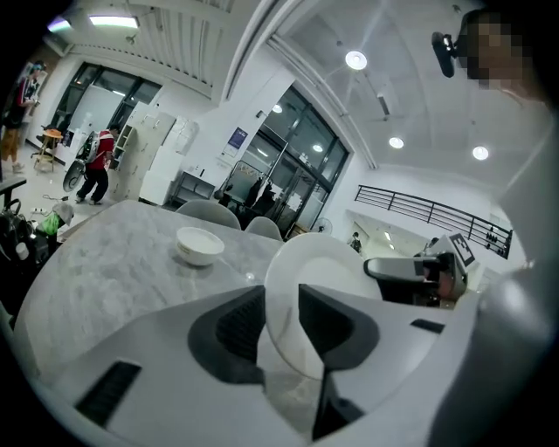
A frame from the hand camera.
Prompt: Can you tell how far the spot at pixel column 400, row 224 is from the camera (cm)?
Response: Estimated at 367.9 cm.

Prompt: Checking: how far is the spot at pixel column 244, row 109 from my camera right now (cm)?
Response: 245.2 cm, roughly.

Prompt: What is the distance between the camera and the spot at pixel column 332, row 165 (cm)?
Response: Looks like 482.4 cm.

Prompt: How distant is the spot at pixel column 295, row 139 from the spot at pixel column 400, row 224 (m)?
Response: Just about 4.605 m.

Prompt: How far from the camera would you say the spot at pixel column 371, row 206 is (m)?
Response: 4.726 m or so.

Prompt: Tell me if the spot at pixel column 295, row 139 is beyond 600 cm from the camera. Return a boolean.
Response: False

